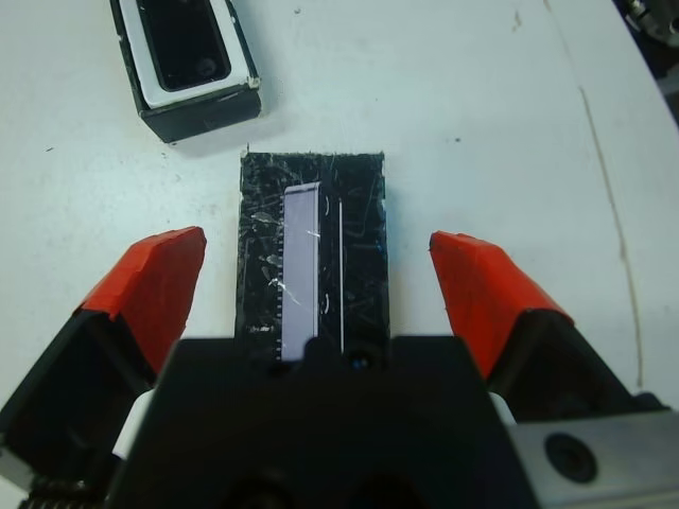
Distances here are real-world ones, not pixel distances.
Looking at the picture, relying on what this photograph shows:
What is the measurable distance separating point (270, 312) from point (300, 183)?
0.186ft

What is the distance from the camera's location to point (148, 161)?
16.3 cm

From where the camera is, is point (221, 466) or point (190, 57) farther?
point (190, 57)

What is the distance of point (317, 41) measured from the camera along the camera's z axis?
0.558 ft

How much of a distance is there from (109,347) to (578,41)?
25.9 cm

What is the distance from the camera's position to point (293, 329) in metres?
0.13

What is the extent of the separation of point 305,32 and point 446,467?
0.20m

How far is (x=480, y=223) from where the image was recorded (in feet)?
0.52

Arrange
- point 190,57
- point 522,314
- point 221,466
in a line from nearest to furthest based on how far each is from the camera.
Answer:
point 221,466, point 522,314, point 190,57

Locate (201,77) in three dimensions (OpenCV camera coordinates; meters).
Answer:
(-0.054, -0.086, 0.144)

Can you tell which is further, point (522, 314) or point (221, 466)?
point (522, 314)

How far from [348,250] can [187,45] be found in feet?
0.40

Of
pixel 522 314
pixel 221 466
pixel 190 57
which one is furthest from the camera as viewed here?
pixel 190 57

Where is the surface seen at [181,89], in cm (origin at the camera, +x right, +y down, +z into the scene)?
(-6.2, -8.0, 14.2)

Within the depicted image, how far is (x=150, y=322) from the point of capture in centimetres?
8.6

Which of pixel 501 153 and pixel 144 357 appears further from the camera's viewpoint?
pixel 501 153

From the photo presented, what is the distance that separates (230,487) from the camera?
0.04 meters

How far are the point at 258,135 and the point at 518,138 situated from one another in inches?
5.25

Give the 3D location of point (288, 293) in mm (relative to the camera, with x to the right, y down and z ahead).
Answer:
(-13, 10, 130)

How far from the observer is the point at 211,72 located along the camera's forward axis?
0.14 metres

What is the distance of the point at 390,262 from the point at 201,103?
11.4 centimetres

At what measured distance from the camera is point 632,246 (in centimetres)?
15.4

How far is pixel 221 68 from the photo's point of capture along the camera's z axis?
0.14 metres
